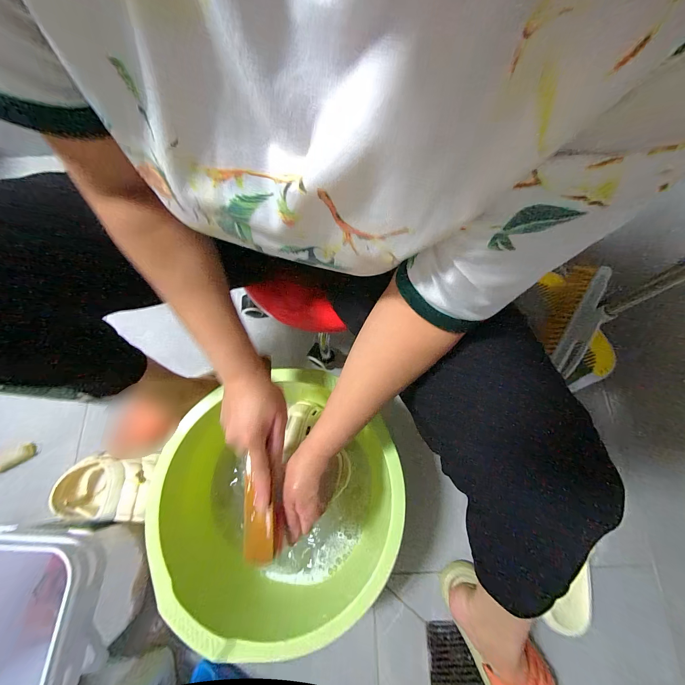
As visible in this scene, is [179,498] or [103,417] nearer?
[179,498]

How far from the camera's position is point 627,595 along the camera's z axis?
571 mm

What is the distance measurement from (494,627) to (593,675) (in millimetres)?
398

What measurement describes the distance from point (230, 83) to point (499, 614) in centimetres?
67.3

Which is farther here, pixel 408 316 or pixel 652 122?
pixel 408 316

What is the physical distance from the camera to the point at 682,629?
498 mm

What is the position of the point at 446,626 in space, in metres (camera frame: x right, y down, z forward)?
(0.189, 0.516, 0.527)

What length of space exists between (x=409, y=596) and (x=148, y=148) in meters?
0.74

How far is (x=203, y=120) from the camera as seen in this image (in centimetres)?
16.0

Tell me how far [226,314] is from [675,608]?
89.4cm

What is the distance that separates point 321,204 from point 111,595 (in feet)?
2.08

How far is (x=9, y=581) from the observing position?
17.93 inches

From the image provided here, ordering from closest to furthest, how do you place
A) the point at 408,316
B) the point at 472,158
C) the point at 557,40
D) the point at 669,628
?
the point at 557,40 → the point at 472,158 → the point at 408,316 → the point at 669,628

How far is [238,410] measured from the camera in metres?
0.33

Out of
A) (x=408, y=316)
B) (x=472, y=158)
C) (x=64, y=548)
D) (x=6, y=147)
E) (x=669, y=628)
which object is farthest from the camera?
(x=6, y=147)

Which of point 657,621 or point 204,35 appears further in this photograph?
point 657,621

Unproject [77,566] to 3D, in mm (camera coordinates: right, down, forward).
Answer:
(-352, 297, 385)

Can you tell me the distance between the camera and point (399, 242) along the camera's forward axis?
18.0 cm

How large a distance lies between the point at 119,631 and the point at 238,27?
0.76 m

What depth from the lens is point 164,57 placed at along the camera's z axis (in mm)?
136

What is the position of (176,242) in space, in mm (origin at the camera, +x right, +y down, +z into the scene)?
(-160, -97, 280)

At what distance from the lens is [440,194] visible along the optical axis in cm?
14.1

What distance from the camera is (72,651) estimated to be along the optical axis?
1.227 ft
